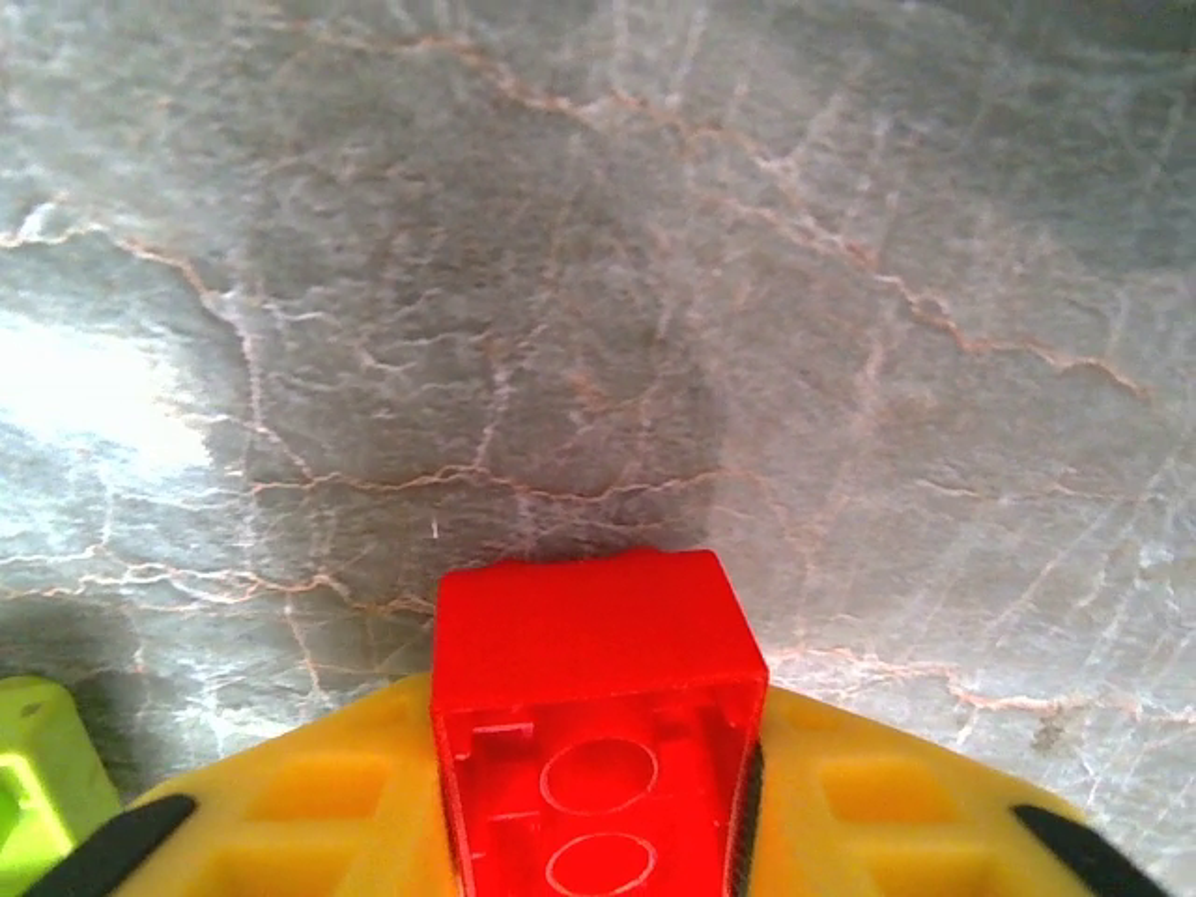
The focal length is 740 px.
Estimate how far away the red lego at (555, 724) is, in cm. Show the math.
True size ≈ 3.4 cm
Edge pixels: (432, 724), (759, 724)
Size in pixels = 759 − 432 = 327 px
Distance = focal length × true size ÷ size in pixels = 740 × 3.4 ÷ 327 = 7.7 cm
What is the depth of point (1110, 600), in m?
0.116
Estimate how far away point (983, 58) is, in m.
0.071
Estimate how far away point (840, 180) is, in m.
0.074
